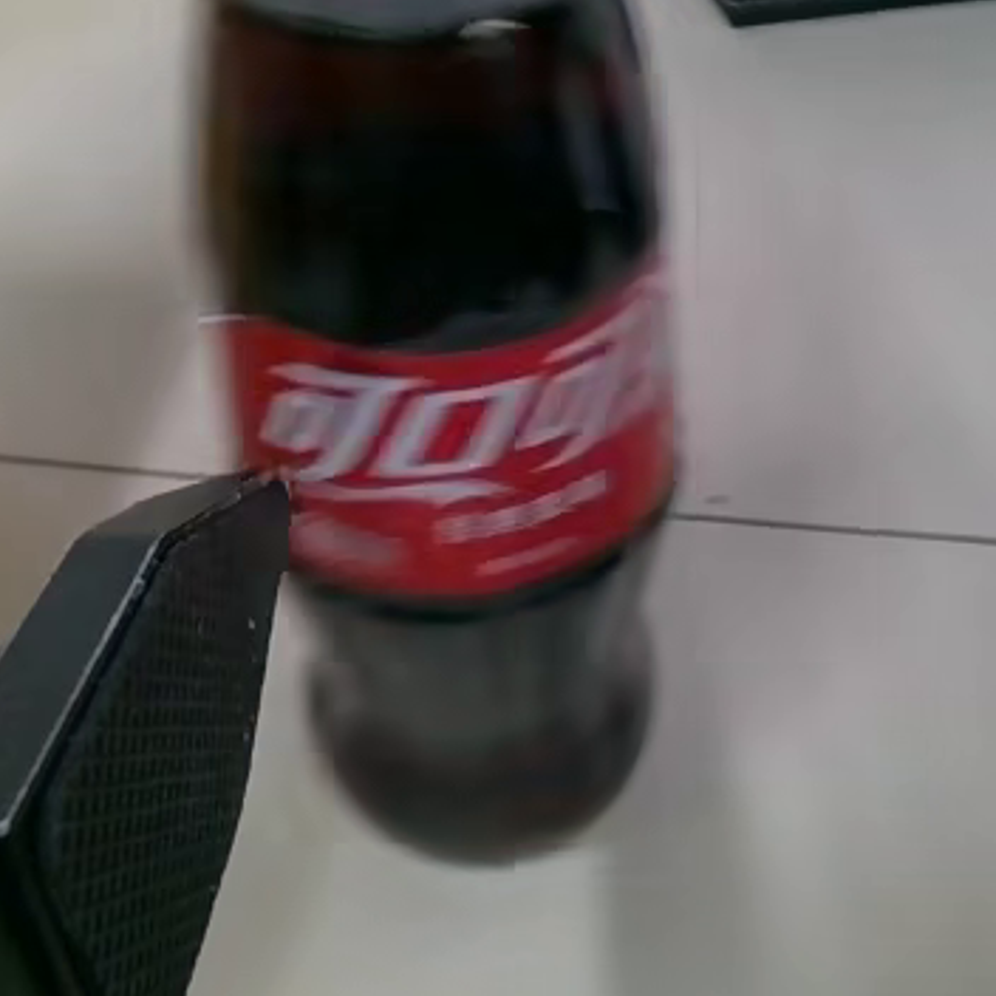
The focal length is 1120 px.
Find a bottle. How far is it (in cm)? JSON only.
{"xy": [431, 193], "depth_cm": 10.3}
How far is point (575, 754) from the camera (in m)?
0.176
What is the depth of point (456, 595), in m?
0.129
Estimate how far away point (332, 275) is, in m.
0.108
